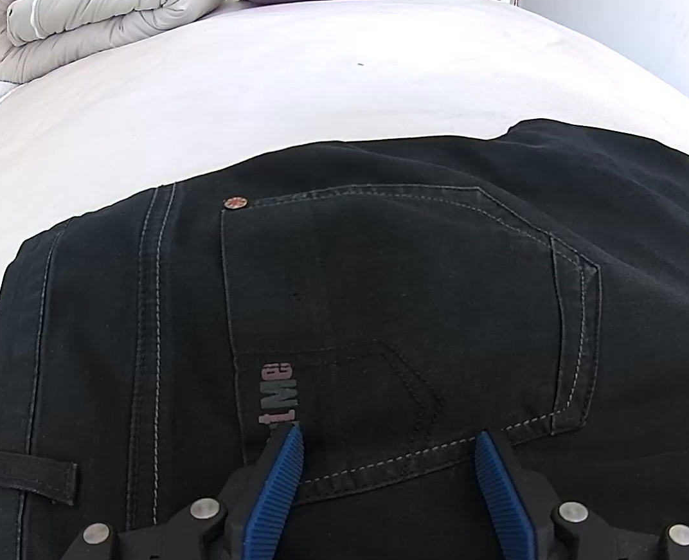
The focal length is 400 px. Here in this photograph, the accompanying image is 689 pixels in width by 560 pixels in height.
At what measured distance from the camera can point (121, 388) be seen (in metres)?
0.124

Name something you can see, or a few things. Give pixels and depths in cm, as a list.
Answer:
- black pants (388,299): 14.0 cm
- white bed (272,81): 36.8 cm

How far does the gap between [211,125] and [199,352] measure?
238 mm

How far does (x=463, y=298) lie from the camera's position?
0.139 meters

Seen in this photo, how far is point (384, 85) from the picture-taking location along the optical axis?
1.134ft

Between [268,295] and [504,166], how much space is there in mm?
142

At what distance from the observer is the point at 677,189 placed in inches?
7.75

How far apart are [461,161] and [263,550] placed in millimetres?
202

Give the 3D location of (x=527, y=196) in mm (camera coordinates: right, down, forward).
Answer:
(92, -45, 187)

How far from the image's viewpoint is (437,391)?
12.3cm

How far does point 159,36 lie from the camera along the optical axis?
654 millimetres

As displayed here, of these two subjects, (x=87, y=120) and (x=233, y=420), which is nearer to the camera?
(x=233, y=420)

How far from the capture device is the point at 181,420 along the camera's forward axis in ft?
0.393

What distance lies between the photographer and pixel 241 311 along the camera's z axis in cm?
14.3

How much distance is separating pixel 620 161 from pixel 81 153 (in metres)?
0.454

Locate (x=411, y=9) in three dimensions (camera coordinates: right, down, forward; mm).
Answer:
(121, -595, 717)

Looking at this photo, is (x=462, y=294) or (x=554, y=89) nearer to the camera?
(x=462, y=294)

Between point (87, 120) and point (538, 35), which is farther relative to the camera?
point (538, 35)
